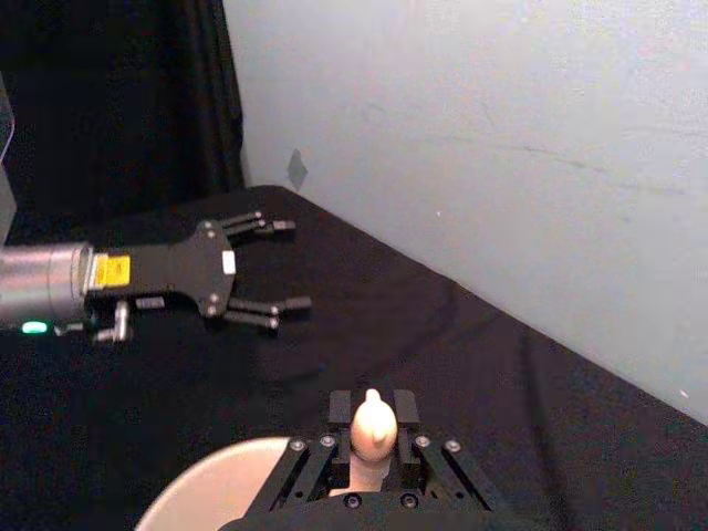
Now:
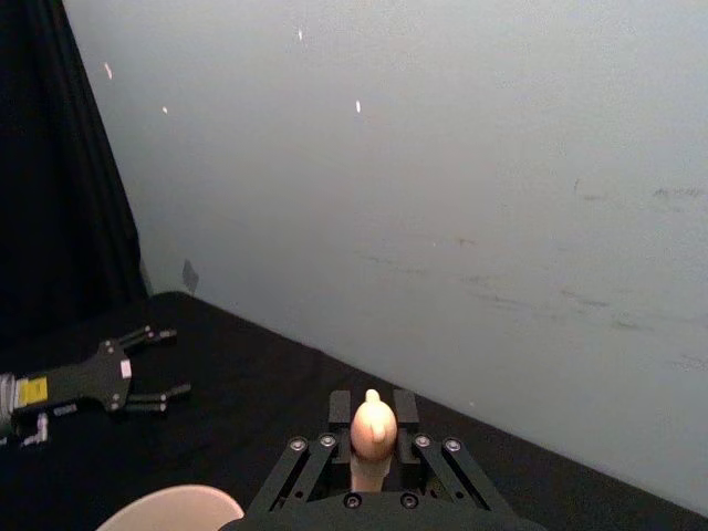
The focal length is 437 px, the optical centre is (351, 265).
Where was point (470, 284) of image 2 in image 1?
out of view
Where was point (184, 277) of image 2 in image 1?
[290, 170]
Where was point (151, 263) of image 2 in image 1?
[253, 152]
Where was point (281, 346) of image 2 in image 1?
[405, 268]
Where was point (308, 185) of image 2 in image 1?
[493, 47]
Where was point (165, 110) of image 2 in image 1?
out of view
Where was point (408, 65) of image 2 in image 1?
out of view
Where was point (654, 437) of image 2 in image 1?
out of view
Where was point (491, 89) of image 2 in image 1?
out of view
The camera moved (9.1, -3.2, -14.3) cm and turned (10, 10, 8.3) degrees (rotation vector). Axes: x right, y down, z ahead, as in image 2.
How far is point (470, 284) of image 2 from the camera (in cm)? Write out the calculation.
Match in image 1: out of view, so can't triangulate
Estimated depth ≈ 47.8 cm
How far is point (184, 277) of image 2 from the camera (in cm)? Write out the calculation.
Match in image 1: (290, 170)
Lens distortion: small
Without the rotation = (290, 170) rotated by (-10, -10, -8.3) degrees = (204, 261)
Disparity in x = 204 - 184 = 20 px
Pixels from centre = 204 - 351 = -147 px
Depth = (focal length * move right - pixels from centre * move ahead) / disparity = (437 * 9.1 - (-147) * (-14.3)) / 20 = (3976.7 - 2102.1) / 20 = 1874.6 / 20 = 93.7 cm
